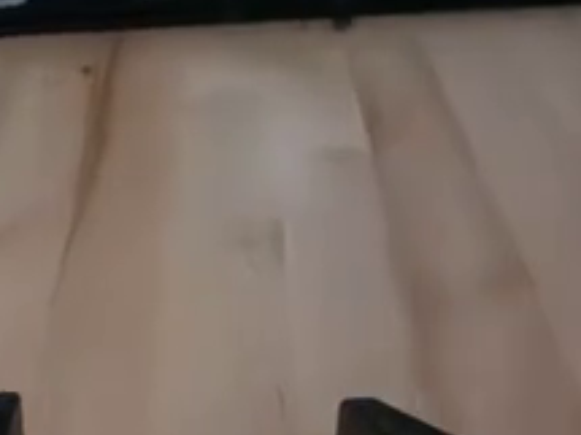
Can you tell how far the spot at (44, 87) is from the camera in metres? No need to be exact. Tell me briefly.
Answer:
I'd say 0.50 m.
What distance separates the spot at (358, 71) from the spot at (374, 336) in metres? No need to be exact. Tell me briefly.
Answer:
Around 0.22 m, point to point.
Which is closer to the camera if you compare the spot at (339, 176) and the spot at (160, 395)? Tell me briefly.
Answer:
The spot at (160, 395).
